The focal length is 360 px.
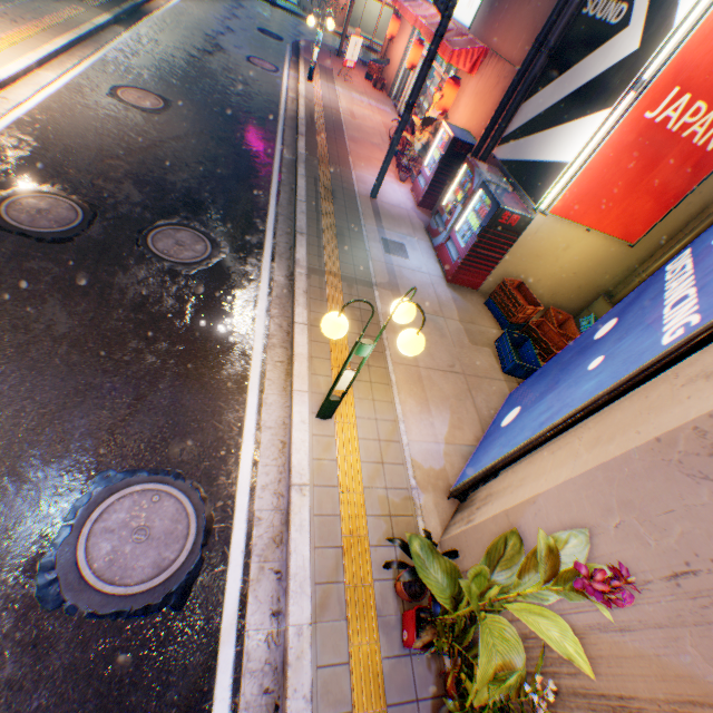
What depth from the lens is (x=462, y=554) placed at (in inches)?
161

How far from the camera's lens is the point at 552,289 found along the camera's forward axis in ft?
29.9

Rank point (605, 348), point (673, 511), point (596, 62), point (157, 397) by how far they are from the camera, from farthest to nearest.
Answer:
point (596, 62)
point (157, 397)
point (605, 348)
point (673, 511)

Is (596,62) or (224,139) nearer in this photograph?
(596,62)

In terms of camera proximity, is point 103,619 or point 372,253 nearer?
point 103,619

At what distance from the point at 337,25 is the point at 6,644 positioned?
3551 centimetres

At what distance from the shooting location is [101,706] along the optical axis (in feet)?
9.50

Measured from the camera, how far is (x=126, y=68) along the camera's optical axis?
33.7ft

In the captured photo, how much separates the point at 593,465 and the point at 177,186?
8704 millimetres

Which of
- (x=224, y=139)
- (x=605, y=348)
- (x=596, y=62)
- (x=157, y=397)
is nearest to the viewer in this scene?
(x=605, y=348)

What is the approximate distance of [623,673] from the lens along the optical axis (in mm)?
2432

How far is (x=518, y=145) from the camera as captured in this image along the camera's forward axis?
7.99 metres

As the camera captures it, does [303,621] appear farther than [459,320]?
No

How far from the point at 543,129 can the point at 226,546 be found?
9.24m

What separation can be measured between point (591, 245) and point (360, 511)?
7882mm

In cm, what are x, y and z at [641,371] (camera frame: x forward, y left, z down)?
(289, -231, 12)

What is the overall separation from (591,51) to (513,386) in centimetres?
630

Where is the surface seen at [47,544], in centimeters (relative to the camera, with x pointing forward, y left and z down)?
(339, 294, 178)

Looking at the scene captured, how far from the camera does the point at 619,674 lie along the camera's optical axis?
8.04 ft

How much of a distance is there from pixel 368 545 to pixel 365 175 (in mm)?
10427

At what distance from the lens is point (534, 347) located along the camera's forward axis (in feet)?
26.6

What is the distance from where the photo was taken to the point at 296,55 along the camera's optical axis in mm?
17984

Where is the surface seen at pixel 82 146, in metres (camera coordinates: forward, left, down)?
(7.33, 5.63, -4.32)
